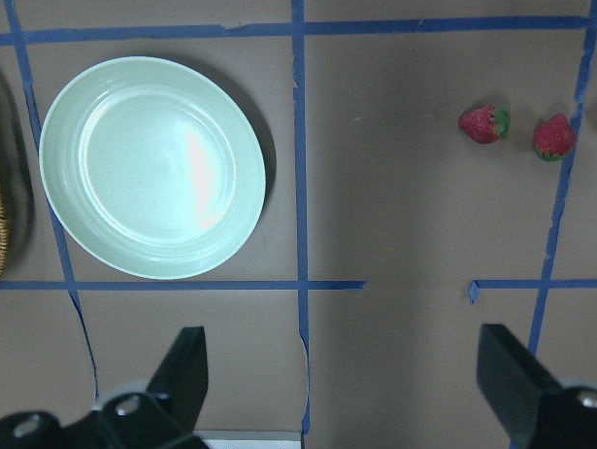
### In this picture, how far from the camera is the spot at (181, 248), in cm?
It's roughly 43.8 cm from the lens.

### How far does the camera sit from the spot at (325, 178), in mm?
About 417 mm from the camera.

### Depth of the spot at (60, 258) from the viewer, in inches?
Roughly 18.2 in from the viewpoint.

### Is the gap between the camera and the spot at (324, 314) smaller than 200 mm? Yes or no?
No

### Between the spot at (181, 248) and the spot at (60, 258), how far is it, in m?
Looks like 0.130 m.

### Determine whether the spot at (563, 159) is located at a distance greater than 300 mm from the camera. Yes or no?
Yes

